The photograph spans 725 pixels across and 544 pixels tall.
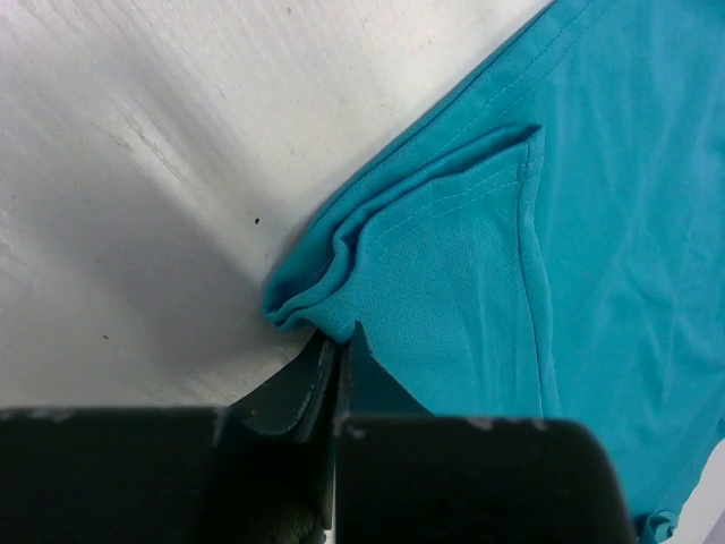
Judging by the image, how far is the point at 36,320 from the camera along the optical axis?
0.337 feet

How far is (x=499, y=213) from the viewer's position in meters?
0.18

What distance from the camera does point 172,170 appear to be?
108 mm

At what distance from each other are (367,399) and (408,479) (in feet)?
0.17

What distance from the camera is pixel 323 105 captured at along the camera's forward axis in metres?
0.12

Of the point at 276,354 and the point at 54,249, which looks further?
the point at 276,354

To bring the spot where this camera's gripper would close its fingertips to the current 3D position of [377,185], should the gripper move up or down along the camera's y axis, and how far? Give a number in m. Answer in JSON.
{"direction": "up", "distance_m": 0.046}

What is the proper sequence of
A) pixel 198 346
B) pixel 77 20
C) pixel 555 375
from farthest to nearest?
pixel 555 375 → pixel 198 346 → pixel 77 20

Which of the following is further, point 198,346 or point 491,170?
point 491,170

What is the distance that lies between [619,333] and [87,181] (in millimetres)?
276

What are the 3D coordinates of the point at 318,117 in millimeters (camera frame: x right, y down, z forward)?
(-12, -45, 125)

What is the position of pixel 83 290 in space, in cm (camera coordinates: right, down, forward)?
(-6.6, 0.3, 10.6)

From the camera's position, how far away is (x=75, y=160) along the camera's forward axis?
3.83 inches

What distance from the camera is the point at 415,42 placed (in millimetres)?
134

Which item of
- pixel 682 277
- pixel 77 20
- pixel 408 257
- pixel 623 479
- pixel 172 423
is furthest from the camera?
pixel 623 479

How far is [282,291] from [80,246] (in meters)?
0.05

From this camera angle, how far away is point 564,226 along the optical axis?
8.07 inches

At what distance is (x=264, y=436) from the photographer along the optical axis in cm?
4.1

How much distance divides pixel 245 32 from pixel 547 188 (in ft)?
0.45

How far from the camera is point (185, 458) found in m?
0.03

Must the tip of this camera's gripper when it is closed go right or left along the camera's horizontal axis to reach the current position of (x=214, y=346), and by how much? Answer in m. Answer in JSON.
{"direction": "left", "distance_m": 0.037}

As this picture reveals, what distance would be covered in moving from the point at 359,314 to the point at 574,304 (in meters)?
0.13

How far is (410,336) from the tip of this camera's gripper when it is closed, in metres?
0.03

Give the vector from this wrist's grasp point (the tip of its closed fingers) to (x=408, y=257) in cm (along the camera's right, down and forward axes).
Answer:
(2.2, -2.4, 0.8)

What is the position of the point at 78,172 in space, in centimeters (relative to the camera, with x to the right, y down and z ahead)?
(-6.3, -2.3, 9.8)

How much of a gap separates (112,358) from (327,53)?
99mm

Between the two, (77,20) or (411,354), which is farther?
(411,354)
